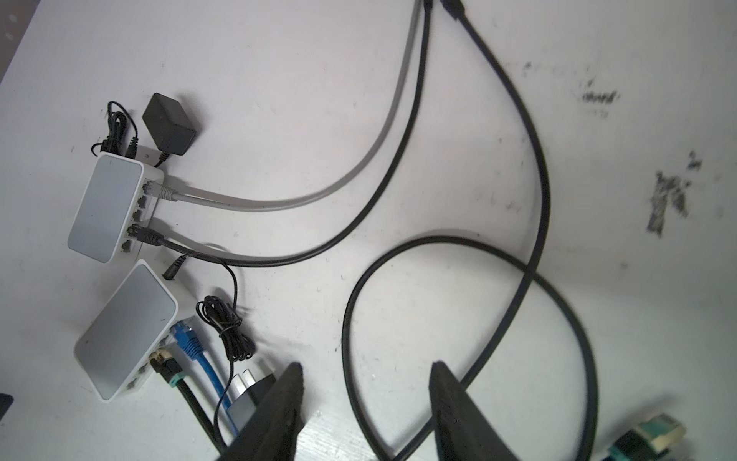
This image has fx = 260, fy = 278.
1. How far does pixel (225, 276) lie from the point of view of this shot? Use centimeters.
Maybe 25.2 centimeters.
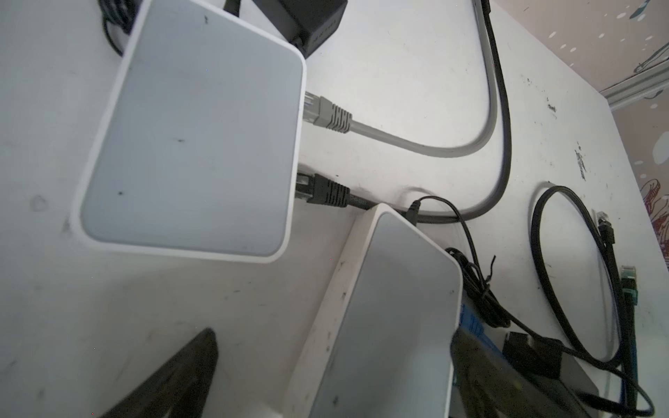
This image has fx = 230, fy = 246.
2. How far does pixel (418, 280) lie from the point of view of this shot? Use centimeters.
Maybe 12.6 centimeters.
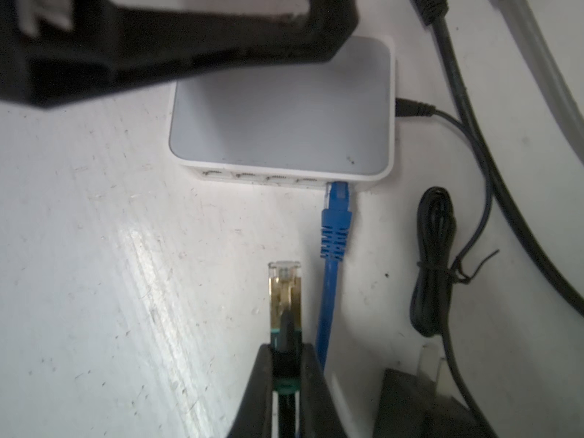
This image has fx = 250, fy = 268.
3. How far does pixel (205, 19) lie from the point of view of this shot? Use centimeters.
Maybe 6.0 centimeters.
